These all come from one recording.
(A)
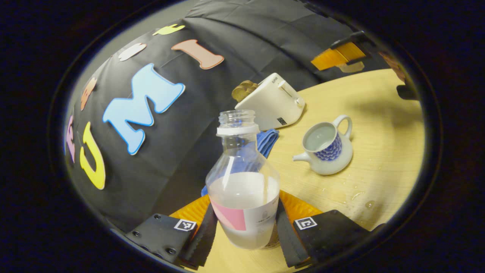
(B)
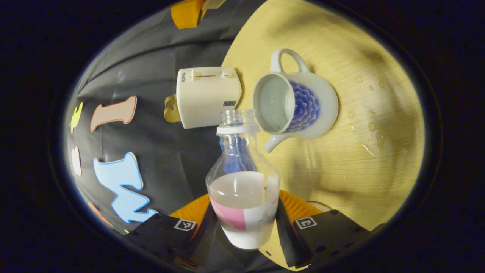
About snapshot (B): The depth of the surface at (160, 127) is 350mm.
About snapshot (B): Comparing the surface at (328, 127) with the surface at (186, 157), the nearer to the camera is the surface at (328, 127).
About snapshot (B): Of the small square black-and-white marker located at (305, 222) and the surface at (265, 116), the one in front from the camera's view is the small square black-and-white marker located at (305, 222).
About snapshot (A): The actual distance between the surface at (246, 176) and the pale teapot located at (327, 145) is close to 111mm.
